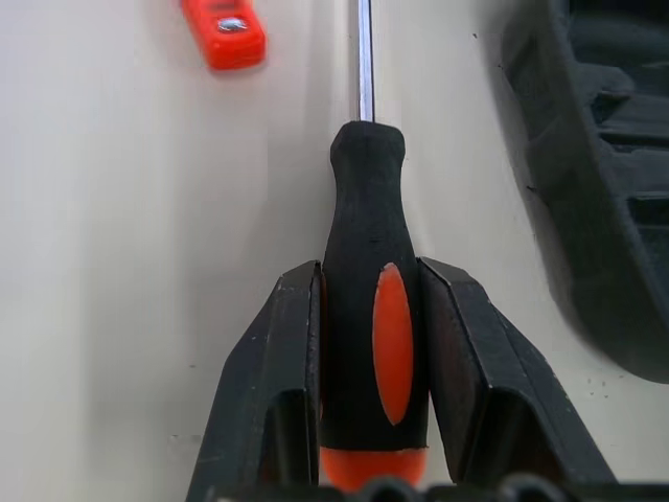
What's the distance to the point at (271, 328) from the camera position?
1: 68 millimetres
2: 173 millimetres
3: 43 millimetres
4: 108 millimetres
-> 1
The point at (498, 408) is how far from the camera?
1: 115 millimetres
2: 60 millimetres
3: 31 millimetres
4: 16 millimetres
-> 2
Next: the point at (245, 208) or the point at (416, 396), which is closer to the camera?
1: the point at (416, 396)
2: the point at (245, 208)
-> 1
